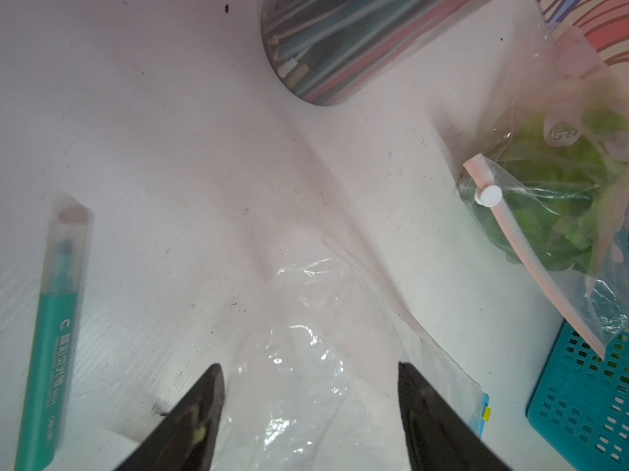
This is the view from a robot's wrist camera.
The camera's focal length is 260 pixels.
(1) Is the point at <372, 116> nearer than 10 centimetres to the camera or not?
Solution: no
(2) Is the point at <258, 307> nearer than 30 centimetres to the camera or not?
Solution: yes
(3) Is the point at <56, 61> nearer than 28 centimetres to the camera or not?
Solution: yes
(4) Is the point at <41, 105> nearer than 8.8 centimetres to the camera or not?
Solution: no
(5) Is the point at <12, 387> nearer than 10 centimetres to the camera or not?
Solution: no
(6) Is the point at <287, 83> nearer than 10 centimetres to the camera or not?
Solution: no
